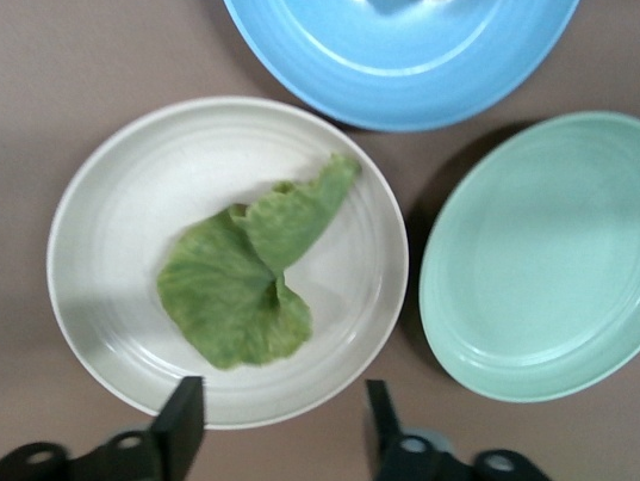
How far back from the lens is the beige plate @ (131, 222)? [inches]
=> Around 9.9 inches
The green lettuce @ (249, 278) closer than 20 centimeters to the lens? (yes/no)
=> No
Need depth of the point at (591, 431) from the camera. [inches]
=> Around 15.0 inches
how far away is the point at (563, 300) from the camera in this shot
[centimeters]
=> Around 32.5 centimeters
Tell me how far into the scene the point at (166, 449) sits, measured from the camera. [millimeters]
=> Around 121 millimeters
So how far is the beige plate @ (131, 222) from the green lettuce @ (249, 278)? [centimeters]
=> Around 7.2 centimeters
